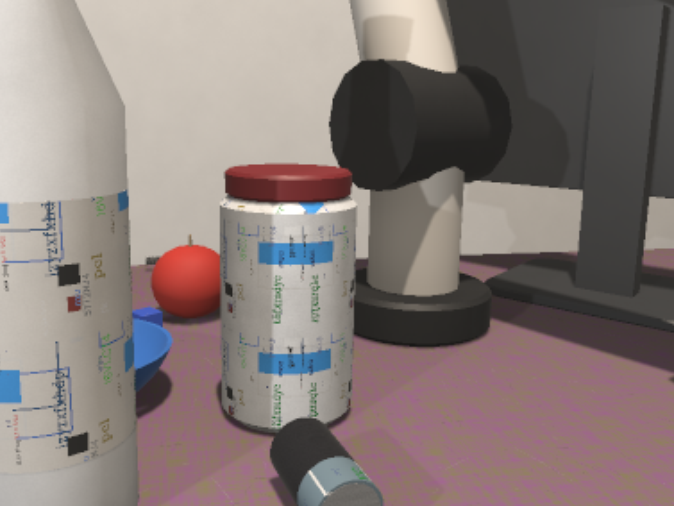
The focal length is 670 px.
Looking at this photo, is the jar at pixel x=286, y=294 farther from the camera than the bottle at pixel x=31, y=224? True or false?
true
how far away is the spot at x=655, y=290 from the battery at pixel x=326, y=485
0.510 meters
Tell me the distance from the viewpoint to the battery at pixel x=326, y=485.
0.285 meters
Tell which is farther away: the spot at x=138, y=381 or the spot at x=447, y=193.
the spot at x=447, y=193
